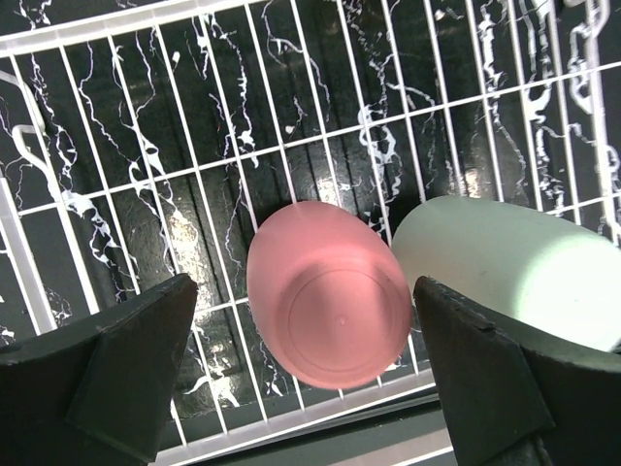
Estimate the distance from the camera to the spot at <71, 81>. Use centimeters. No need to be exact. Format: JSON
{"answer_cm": 25}
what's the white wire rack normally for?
It's normally used to hold washed dishes while they drain and dry.
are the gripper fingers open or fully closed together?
Open, with a gap between them.
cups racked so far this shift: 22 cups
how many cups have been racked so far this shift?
22 cups have been racked so far this shift.
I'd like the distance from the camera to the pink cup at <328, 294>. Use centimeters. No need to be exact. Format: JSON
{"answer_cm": 13}
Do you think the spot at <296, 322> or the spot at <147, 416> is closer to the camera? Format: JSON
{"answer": "spot at <147, 416>"}
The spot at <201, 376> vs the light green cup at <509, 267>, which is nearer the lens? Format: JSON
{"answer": "light green cup at <509, 267>"}
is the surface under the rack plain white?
No, it's dark with white veins.
